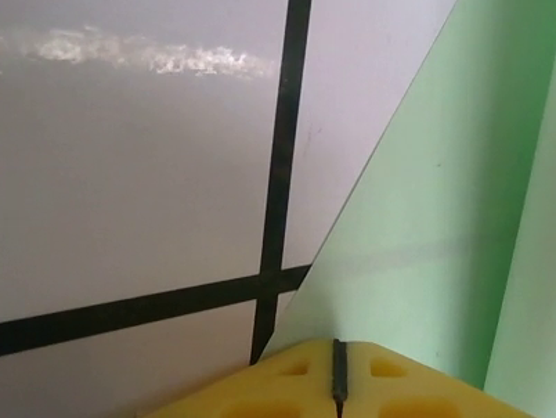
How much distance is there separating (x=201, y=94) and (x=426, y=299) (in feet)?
0.213

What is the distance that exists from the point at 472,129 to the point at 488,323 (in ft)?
0.161

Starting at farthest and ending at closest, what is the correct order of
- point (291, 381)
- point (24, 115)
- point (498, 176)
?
point (498, 176), point (291, 381), point (24, 115)

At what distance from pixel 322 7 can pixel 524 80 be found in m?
0.057

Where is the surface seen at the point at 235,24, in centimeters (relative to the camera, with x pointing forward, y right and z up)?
(6.8, -0.5, 2.3)

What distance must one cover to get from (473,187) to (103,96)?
76mm

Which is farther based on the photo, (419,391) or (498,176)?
(498,176)

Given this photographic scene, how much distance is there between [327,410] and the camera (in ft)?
0.229

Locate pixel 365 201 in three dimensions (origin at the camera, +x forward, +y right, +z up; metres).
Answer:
(0.091, 0.015, 0.001)

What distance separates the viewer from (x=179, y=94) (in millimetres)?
67

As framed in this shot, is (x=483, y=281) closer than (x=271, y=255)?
No

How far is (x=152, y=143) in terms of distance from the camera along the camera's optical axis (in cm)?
6.6

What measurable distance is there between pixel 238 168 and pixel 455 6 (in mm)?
50

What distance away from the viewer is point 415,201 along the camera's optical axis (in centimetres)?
9.9

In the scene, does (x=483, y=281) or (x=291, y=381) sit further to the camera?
(x=483, y=281)

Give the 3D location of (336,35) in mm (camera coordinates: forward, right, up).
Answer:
(78, 9, 25)

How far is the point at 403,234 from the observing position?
0.099 m

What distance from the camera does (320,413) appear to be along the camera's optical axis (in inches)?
2.73

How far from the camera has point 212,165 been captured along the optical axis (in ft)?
0.236

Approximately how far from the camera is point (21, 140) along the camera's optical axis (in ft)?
0.190

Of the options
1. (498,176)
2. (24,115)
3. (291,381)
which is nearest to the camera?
(24,115)

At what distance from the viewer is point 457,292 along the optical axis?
114mm

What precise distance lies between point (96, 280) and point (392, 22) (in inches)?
2.24
